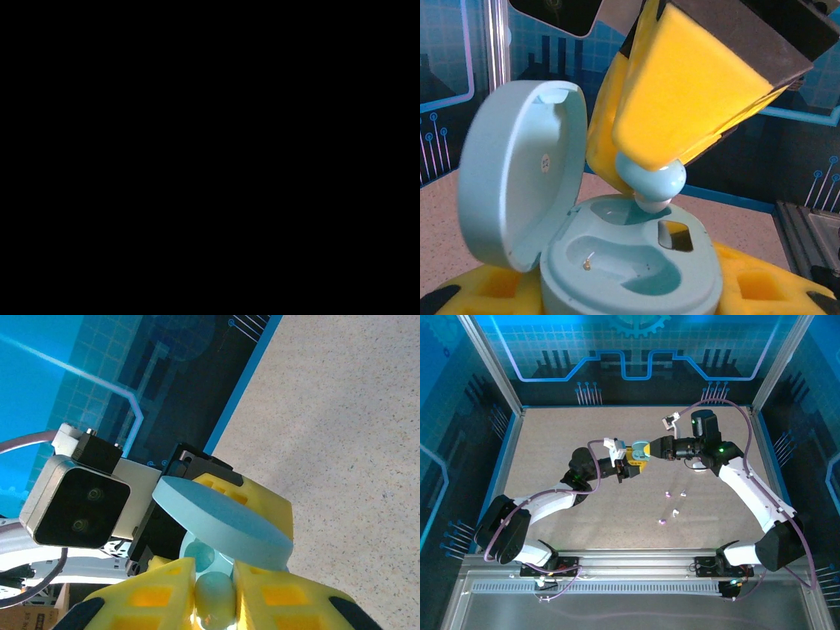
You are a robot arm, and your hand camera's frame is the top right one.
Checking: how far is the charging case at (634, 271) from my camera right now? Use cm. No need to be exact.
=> approx. 7 cm
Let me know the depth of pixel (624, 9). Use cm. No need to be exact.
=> approx. 14 cm
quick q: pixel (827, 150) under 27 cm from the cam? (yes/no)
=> no
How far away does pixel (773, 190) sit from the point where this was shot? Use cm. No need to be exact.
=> approx. 67 cm
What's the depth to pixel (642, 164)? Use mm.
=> approx. 74 mm
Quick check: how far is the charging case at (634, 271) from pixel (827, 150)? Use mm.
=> approx. 688 mm
